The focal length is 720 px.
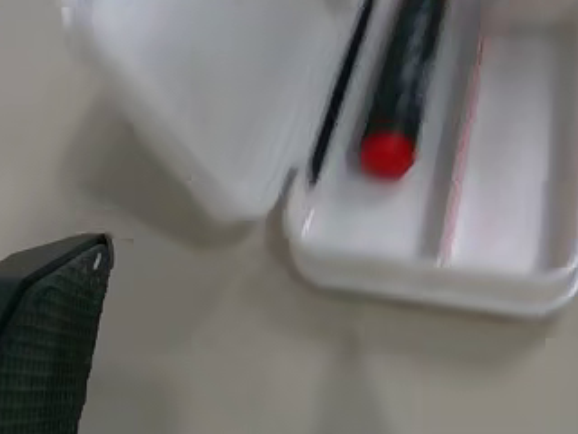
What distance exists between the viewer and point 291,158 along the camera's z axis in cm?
23.8

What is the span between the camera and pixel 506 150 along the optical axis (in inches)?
9.06

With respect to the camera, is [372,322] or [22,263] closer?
[22,263]

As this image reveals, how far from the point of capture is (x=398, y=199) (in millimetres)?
225

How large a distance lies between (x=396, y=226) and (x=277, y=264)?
38 mm

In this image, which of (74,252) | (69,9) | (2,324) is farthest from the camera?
(69,9)

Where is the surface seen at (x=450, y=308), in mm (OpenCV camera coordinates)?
(45, 26, 199)

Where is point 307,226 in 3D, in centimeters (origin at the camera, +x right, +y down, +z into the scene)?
(0.6, 0.3, 22.3)

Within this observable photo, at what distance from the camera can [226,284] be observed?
0.216m

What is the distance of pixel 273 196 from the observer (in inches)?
9.07

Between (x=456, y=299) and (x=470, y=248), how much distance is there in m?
0.019

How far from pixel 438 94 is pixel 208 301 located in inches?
4.28

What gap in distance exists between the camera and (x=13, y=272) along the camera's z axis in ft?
0.260

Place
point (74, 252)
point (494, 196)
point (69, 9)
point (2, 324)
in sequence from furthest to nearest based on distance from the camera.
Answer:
1. point (494, 196)
2. point (69, 9)
3. point (74, 252)
4. point (2, 324)

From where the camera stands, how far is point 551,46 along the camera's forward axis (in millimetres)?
257

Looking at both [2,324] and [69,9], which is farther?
[69,9]

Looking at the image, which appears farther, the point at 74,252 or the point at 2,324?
the point at 74,252

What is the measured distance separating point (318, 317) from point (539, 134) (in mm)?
96

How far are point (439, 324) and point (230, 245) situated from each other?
70 mm

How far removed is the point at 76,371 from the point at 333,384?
0.113m

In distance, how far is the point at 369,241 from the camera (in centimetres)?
21.7

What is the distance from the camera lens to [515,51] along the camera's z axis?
257 millimetres

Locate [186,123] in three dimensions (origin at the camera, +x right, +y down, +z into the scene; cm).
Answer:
(-2.8, -2.5, 19.6)
